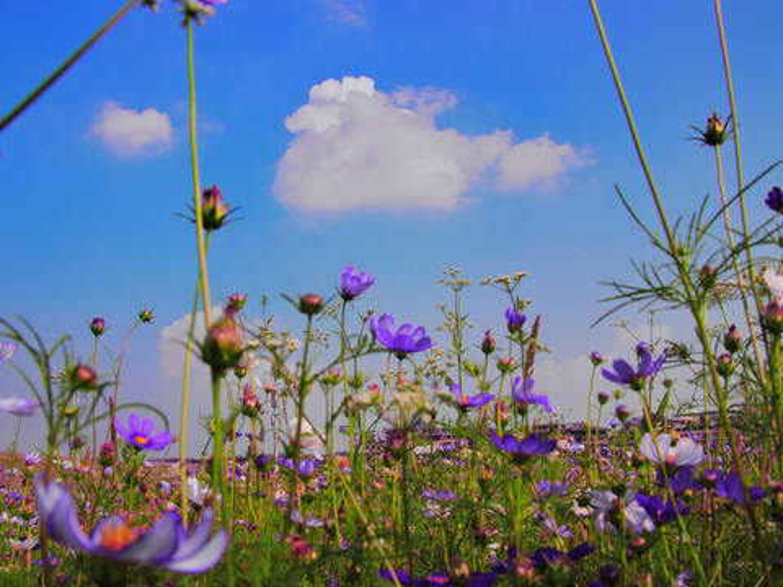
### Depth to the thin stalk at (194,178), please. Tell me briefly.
Roughly 0.369 meters.

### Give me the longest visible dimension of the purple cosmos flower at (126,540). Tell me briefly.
0.070 meters, roughly.

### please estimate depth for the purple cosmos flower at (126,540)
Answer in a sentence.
It's 0.318 meters away.

